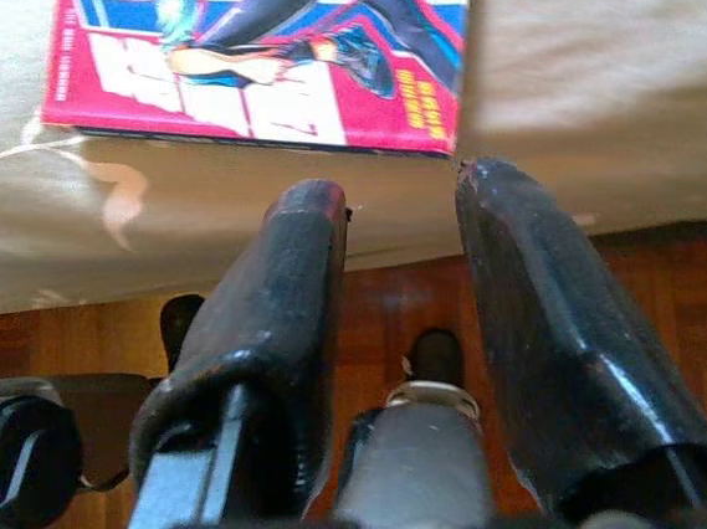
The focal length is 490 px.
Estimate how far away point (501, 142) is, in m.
0.244
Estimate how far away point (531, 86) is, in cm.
23.4
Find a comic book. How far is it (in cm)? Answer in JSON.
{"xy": [286, 39], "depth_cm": 24.1}
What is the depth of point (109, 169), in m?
0.262
